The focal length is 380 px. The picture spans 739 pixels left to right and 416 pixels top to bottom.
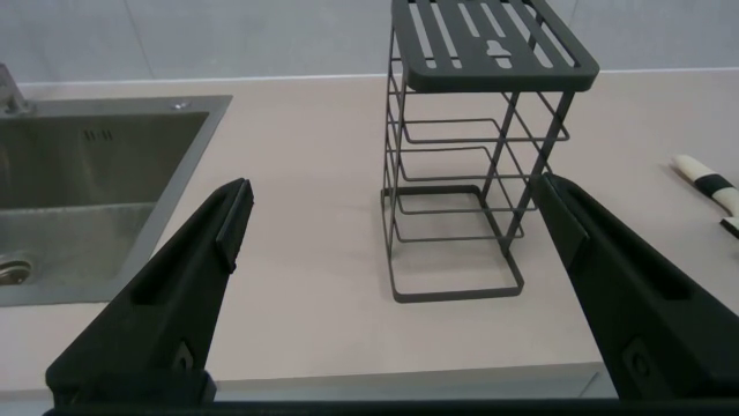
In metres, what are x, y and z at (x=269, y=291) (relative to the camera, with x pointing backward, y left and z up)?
(-0.360, 0.096, -0.073)

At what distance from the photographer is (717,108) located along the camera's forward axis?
2.116ft

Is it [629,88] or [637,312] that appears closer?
[637,312]

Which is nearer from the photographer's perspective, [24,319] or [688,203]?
[24,319]

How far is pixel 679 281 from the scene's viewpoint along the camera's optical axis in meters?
0.081

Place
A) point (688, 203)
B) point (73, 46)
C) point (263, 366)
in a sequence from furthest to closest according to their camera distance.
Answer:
point (73, 46) → point (688, 203) → point (263, 366)

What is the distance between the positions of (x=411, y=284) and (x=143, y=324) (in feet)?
0.998

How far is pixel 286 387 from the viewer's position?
29.9 centimetres

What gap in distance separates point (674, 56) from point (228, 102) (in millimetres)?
860

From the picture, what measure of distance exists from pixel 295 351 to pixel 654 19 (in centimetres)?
85.2

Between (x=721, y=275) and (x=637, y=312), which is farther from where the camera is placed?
(x=721, y=275)

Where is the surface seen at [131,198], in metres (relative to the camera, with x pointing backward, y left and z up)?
(-0.691, 0.438, 0.031)

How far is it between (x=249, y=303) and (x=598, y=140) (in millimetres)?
533

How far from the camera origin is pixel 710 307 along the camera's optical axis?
0.076 metres

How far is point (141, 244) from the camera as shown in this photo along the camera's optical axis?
0.396 metres

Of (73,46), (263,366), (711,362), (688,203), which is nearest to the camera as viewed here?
(711,362)

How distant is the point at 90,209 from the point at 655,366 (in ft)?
2.755

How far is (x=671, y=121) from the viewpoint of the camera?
60.7cm

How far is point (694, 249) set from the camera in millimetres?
399

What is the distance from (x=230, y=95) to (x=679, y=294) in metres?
0.708

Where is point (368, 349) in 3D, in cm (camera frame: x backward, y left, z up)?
(-31.6, 0.2, -11.2)

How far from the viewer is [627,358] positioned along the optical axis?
0.085 metres

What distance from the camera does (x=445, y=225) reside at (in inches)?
16.54
